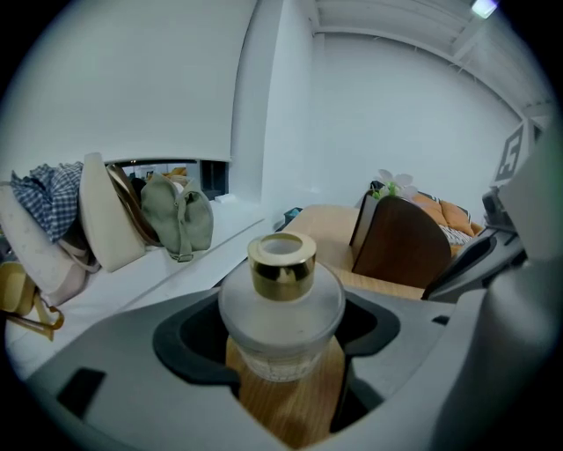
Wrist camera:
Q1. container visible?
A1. Yes

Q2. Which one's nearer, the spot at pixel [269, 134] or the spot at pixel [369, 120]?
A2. The closer one is the spot at pixel [269, 134].

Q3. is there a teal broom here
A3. No

